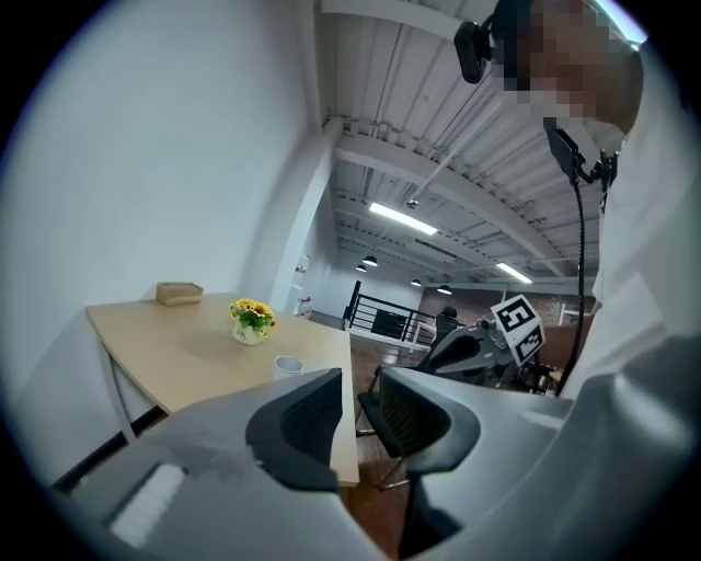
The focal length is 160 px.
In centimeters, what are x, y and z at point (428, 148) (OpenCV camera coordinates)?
(86.6, -157.5, 151.0)

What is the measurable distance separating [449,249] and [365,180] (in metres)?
2.466

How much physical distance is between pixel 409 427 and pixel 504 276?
17.447 ft

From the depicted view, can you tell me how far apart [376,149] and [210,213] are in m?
1.806

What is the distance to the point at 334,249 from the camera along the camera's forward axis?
4149 millimetres

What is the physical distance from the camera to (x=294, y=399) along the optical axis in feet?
0.218

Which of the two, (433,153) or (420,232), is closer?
(433,153)

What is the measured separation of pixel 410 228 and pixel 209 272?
3585 mm

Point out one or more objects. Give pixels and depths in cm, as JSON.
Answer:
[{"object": "cup", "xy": [287, 365], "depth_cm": 38.4}]

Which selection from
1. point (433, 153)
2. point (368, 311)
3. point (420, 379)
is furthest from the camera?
point (368, 311)

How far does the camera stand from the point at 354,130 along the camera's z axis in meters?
1.543

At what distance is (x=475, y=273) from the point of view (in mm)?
3992

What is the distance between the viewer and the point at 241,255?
1.137 meters

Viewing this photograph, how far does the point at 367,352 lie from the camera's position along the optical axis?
2.897 meters

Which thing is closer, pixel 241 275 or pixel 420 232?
pixel 241 275

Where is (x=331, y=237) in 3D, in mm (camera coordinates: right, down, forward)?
(-568, -1148, 3985)

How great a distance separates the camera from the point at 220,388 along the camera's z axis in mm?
300

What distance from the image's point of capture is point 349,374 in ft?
1.956
